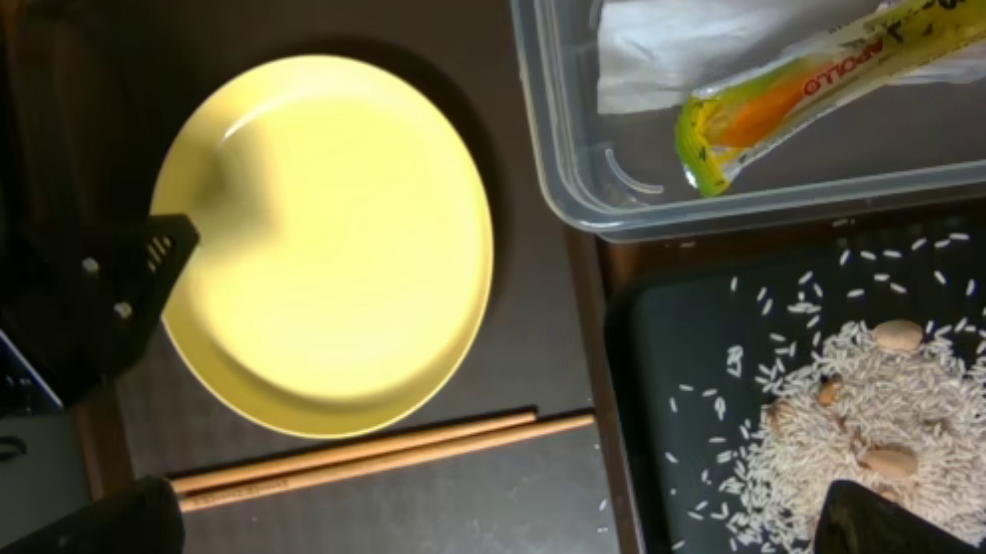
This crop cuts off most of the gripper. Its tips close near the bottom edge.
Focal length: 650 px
Compared with the jaws, is the plate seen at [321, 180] on the left or the right?
Left.
Give me the depth of the plate. A rough figure will do. Write numbers in words.
Thirteen inches.
